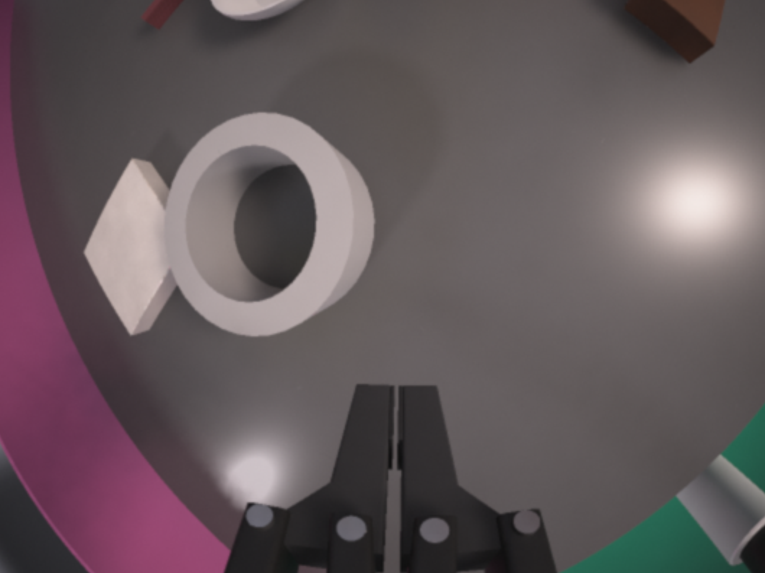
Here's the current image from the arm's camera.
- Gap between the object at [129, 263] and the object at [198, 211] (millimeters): 6 mm
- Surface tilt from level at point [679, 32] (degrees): 90°
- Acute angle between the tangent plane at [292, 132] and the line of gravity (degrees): 90°
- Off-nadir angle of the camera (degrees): 12°
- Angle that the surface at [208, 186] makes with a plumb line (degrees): 0°
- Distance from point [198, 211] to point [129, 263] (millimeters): 91 mm
